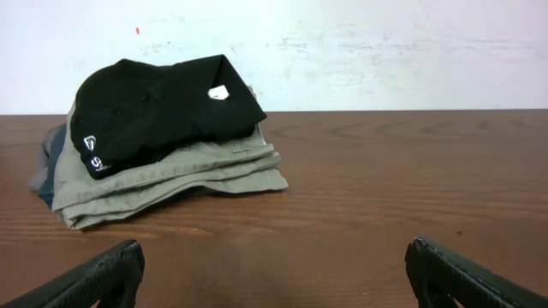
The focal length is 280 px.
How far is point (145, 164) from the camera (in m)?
0.318
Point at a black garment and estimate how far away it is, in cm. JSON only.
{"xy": [147, 111], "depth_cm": 33.3}
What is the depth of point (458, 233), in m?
0.324
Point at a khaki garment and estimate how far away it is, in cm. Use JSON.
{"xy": [229, 167], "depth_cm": 35.6}
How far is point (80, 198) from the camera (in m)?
0.291
